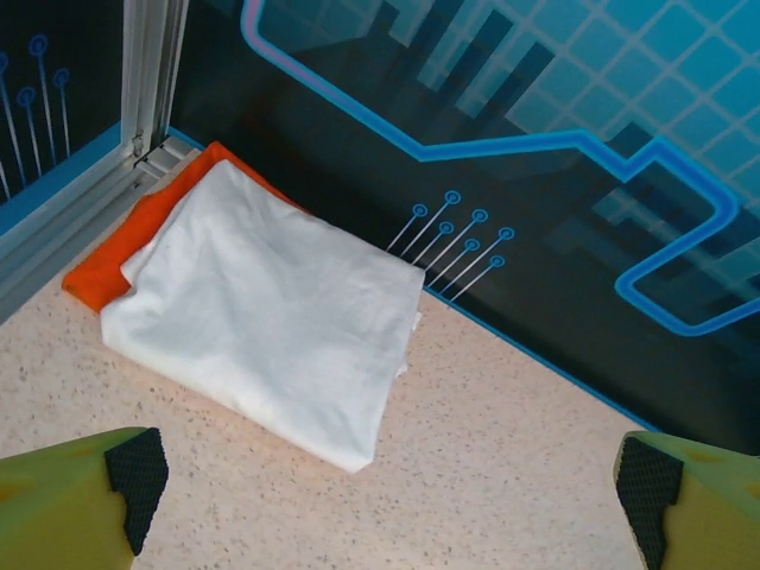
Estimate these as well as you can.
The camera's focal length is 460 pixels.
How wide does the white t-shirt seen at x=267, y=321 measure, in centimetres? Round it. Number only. 25
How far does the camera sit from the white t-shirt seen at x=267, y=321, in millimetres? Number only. 415
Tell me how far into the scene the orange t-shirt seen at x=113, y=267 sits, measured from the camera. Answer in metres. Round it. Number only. 0.40
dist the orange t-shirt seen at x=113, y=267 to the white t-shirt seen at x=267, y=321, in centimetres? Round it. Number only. 14
